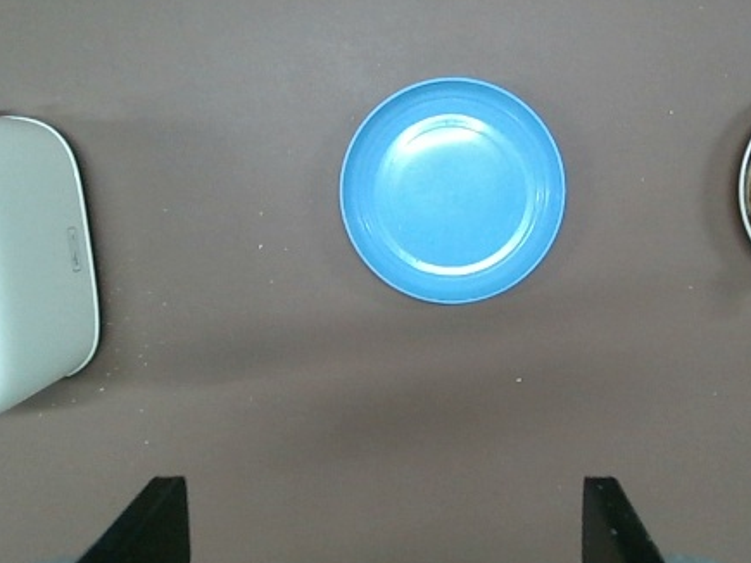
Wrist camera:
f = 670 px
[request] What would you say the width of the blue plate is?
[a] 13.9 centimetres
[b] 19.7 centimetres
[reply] b
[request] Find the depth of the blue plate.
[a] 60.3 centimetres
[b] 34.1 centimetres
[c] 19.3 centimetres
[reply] a
